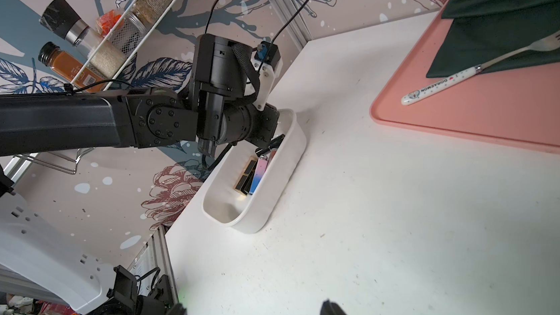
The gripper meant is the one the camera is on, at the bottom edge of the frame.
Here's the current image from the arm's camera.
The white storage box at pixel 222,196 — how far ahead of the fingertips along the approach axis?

15.1 in

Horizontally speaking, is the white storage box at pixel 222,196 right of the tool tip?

no

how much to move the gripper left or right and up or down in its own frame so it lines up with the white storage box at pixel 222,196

2.9 in left and 6.4 in down

